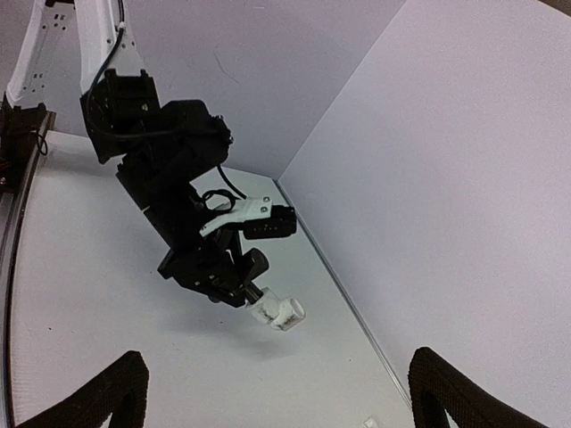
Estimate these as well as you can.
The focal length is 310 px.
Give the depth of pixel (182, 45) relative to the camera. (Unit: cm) around 63.4cm
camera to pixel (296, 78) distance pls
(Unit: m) around 0.829m
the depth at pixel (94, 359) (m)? around 0.330m
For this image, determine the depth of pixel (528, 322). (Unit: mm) around 448mm
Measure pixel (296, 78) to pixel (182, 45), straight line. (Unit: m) around 0.343m
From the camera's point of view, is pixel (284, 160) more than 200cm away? nope
